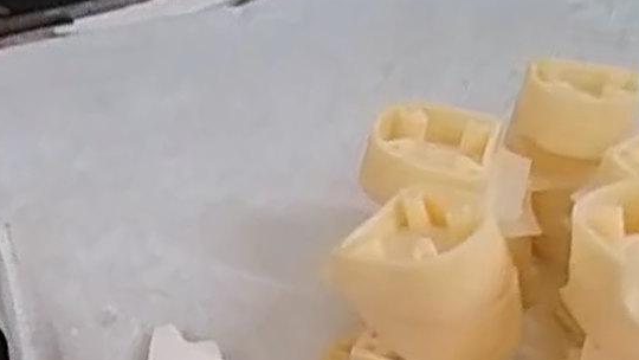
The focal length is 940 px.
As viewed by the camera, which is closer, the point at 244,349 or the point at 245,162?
the point at 244,349

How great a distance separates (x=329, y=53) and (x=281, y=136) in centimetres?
9.8

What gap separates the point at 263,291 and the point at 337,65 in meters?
0.207

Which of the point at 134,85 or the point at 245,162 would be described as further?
the point at 134,85

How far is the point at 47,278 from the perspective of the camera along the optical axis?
0.420 meters

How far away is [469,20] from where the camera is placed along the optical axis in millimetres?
600

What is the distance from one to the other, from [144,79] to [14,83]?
3.03 inches

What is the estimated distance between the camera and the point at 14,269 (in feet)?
1.420

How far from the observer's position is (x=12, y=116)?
1.702 feet

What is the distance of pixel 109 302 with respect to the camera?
401 mm

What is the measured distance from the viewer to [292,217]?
0.453 meters

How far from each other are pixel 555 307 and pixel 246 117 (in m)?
0.209

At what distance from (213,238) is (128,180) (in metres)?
0.063

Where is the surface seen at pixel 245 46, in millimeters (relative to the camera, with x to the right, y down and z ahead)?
(-46, -82, 585)

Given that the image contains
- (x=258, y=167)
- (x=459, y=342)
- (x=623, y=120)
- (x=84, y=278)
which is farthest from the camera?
(x=258, y=167)

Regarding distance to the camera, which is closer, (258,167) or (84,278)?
(84,278)

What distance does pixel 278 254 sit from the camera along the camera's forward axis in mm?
429

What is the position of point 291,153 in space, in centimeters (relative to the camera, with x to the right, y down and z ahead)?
(-1.5, -1.4, 49.6)

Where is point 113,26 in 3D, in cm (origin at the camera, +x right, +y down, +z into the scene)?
(-13.4, -9.9, 61.1)

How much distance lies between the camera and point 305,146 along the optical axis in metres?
0.502

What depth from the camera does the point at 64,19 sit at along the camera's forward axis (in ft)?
2.036

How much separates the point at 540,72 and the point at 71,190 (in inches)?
9.03

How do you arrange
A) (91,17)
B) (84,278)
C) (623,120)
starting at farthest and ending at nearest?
(91,17) > (84,278) > (623,120)
